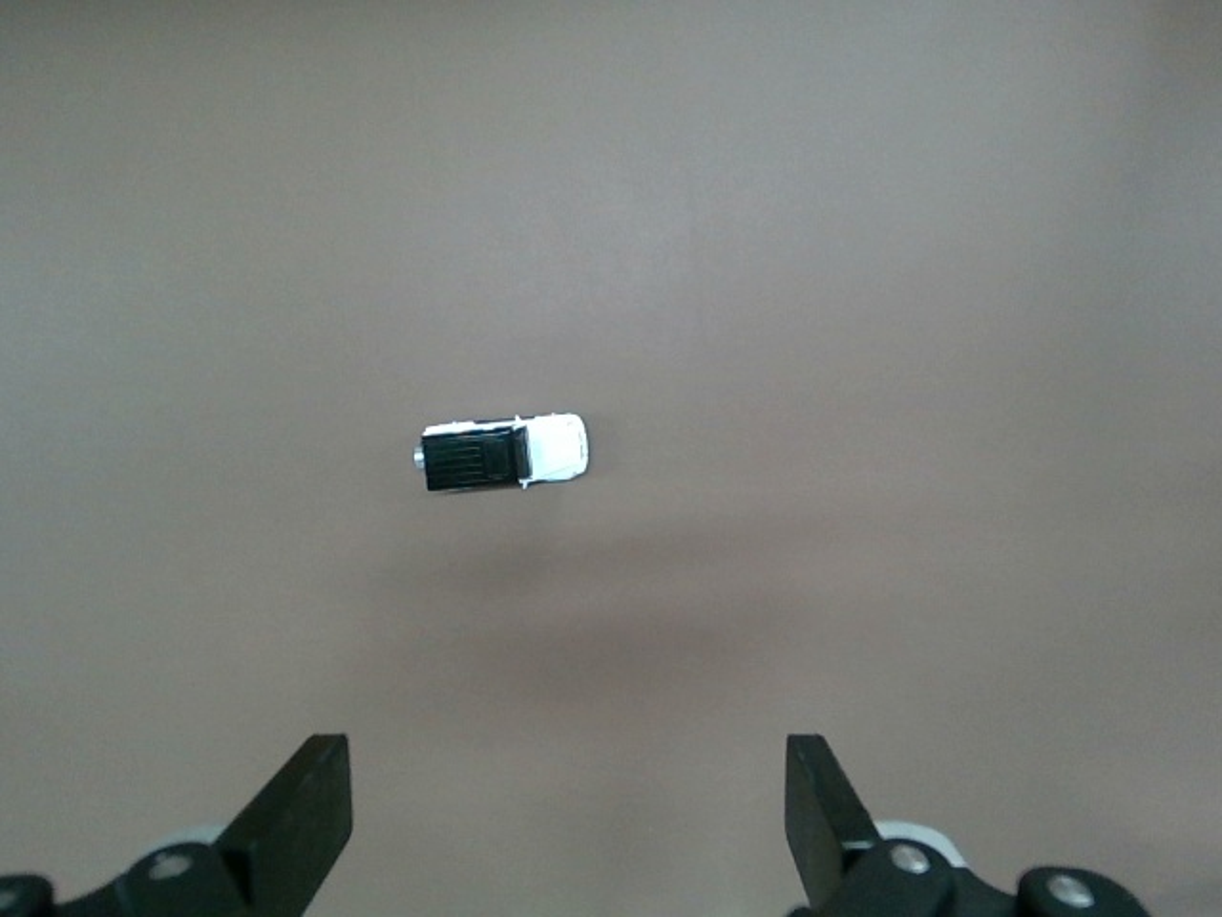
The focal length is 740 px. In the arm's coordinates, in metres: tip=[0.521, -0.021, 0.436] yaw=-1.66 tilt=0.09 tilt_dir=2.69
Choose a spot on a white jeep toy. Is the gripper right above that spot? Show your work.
White jeep toy: pixel (503, 455)
Going straight down, the gripper lands at: (621, 449)
Offset right in the picture ≈ -0.088 m
Offset up in the picture ≈ 0.004 m
Picture right, in the arm's axes = (cos(yaw), sin(yaw)) = (cos(-1.66), sin(-1.66)) = (-0.089, -0.996)
Picture up, in the arm's axes = (-sin(yaw), cos(yaw)) = (0.996, -0.089)
Move = offset right × picture right + offset up × picture up = -0.088 × (-0.089, -0.996) + 0.004 × (0.996, -0.089) = (0.012, 0.087) m
Goal = tip + move = (0.521, -0.021) + (0.012, 0.087) = (0.533, 0.066) m
Distance to move = √(0.012² + 0.087²) = 0.088 m
Lined up (within 0.02 m)? 0.088 ≥ 0.02, so no
